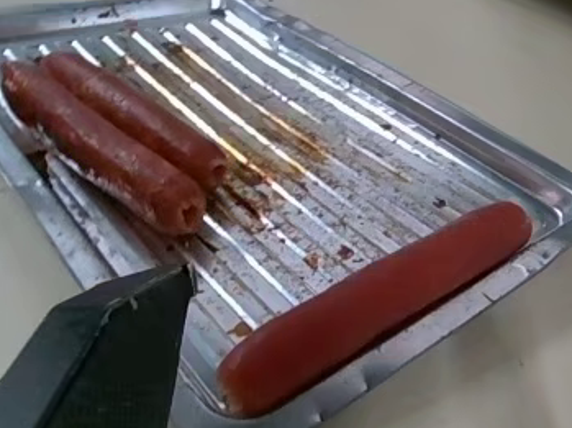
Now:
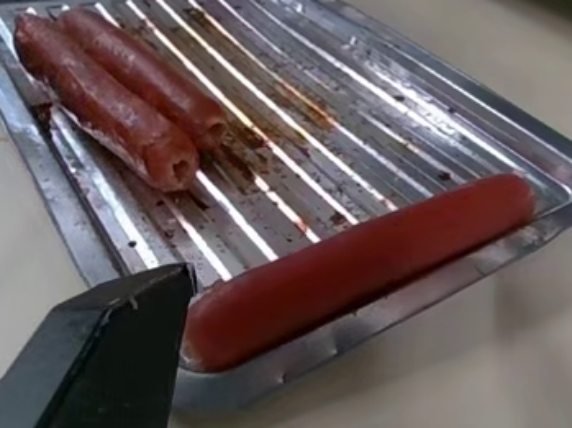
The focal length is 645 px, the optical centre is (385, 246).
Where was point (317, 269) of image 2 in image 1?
[341, 309]
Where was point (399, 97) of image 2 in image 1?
[385, 126]
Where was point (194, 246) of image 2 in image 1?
[211, 291]
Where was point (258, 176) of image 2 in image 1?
[262, 214]
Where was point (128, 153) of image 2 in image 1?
[135, 200]
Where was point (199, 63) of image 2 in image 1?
[185, 99]
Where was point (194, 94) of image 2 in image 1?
[191, 135]
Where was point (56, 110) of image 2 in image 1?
[52, 157]
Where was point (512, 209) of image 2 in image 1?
[511, 236]
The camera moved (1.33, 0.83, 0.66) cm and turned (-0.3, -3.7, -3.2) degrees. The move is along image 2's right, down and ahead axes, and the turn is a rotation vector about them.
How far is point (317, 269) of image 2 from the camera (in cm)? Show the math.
Match in image 1: (341, 309)
Lens distortion: small
With the camera's turn undone = (341, 309) rotated by (0.3, 3.7, 3.2) degrees = (379, 304)
Shift in x = 379 - 317 = 62 px
Pixels from centre = 379 - 385 = -6 px
Depth = (focal length * move right - pixels from centre * move ahead) / shift = (645 * 1.33 - (-6) * 0.66) / 62 = (857.85 - (-3.96)) / 62 = 861.81 / 62 = 13.9 cm
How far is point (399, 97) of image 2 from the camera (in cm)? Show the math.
Match in image 1: (385, 126)
Lens distortion: small
With the camera's turn undone = (385, 126) rotated by (0.3, 3.7, 3.2) degrees = (434, 124)
Shift in x = 434 - 399 = 35 px
Pixels from centre = 434 - 385 = 49 px
Depth = (focal length * move right - pixels from centre * move ahead) / shift = (645 * 1.33 - 49 * 0.66) / 35 = (857.85 - 32.34) / 35 = 825.51 / 35 = 23.6 cm
